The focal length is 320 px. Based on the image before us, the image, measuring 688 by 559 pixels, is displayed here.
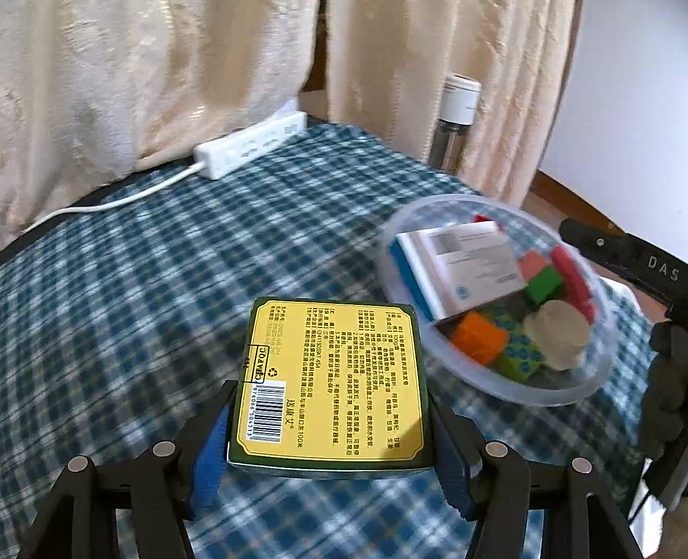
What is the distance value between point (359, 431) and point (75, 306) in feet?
0.913

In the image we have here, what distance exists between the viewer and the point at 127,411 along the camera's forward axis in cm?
15.9

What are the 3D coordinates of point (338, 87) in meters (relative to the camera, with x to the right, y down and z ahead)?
(-0.007, -0.351, 0.501)

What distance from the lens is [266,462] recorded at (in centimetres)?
8.0

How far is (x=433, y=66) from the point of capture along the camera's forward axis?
0.443 meters

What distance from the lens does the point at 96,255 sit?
25.7 centimetres

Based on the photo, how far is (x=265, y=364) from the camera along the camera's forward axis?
10.2 centimetres

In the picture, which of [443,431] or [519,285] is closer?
[443,431]

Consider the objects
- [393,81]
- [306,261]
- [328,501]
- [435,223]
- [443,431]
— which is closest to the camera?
[443,431]

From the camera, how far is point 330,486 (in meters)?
0.146

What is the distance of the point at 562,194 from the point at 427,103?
7.390ft

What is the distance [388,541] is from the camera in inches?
4.89

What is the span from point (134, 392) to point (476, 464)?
0.674 feet

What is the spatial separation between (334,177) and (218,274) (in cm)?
19.7

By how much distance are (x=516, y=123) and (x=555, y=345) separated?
1.128 m

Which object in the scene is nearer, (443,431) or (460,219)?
(443,431)

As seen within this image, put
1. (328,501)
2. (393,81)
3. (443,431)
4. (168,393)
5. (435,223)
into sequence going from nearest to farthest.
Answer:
(443,431) < (328,501) < (168,393) < (435,223) < (393,81)

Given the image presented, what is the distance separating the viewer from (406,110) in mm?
519

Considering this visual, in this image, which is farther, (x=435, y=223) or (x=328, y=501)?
(x=435, y=223)

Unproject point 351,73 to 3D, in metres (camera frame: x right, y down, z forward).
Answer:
(0.019, -0.390, 0.506)

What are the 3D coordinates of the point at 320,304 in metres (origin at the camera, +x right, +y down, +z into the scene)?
(-0.009, 0.010, 0.120)

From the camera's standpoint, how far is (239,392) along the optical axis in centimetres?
9.5

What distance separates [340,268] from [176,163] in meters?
0.306
